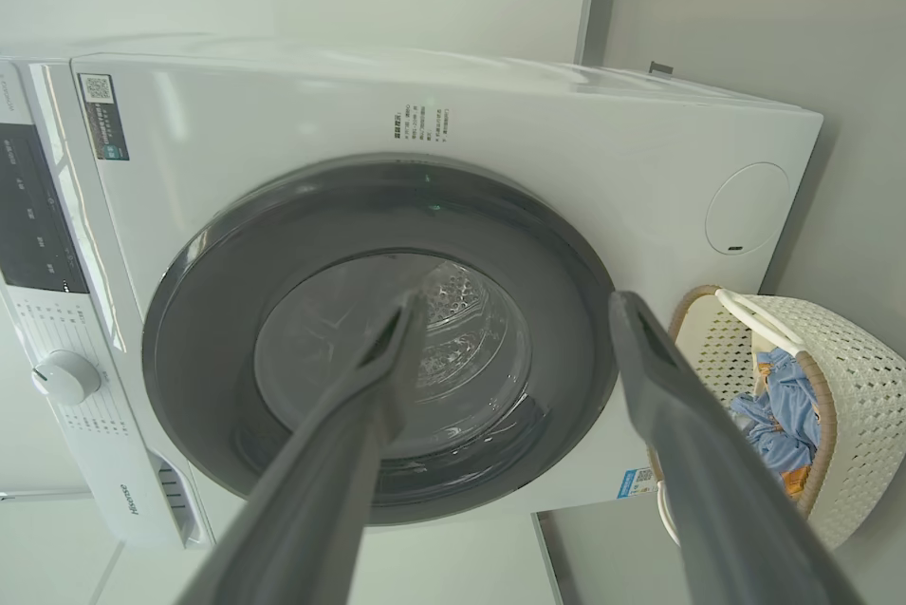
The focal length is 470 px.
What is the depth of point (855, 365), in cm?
38.5
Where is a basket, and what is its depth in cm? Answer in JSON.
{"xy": [865, 383], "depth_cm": 37.6}
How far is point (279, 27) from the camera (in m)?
0.892
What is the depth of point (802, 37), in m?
0.529
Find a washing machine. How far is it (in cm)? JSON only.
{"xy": [224, 185], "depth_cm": 36.9}
